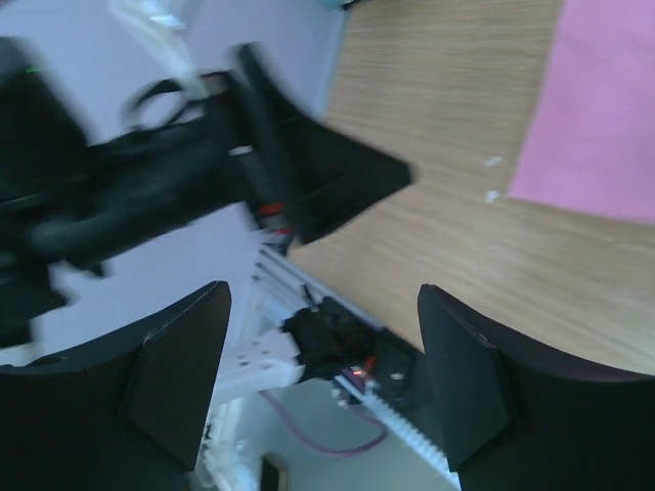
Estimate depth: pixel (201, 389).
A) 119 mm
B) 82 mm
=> A)
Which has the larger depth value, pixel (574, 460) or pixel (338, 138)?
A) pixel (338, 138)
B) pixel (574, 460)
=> A)
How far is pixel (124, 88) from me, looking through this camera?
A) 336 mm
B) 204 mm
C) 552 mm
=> C)
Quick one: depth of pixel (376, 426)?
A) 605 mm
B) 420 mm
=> A)
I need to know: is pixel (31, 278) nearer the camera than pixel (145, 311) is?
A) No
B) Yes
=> B)
